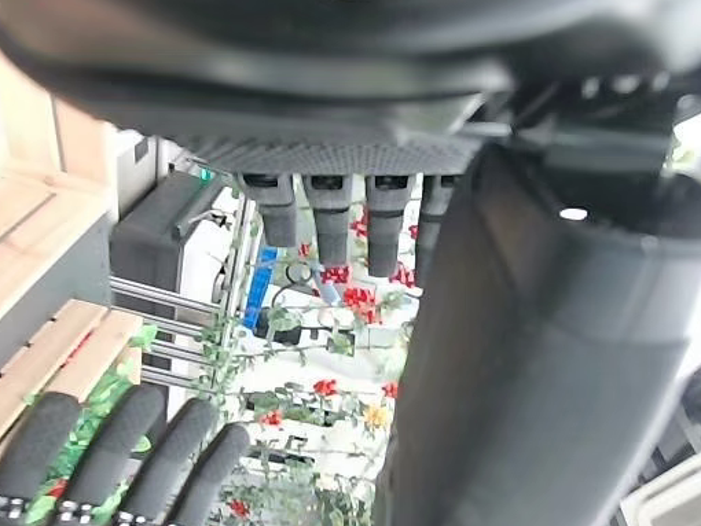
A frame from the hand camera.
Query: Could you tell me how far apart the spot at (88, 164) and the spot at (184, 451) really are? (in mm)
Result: Best guess: 497 millimetres.
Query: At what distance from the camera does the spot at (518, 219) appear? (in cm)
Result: 5.4 centimetres.
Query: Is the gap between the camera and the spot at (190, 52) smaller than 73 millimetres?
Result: Yes.
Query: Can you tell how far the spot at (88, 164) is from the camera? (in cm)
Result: It's about 54.1 centimetres away.
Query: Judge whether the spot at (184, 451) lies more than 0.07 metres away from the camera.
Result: Yes.
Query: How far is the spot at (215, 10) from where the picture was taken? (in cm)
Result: Around 4.7 centimetres.
